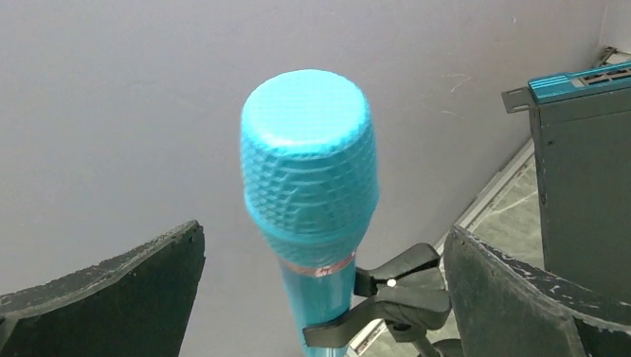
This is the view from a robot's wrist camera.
What's the distance to pixel <417, 280> from the camera position? [cm]
=> 21.1cm.
How far off is pixel <4, 235> from whoever took this picture? [cm]
=> 25.5cm.
Between pixel <168, 324> and pixel <582, 184>, which is nearer the lens?
=> Pixel <168, 324>.
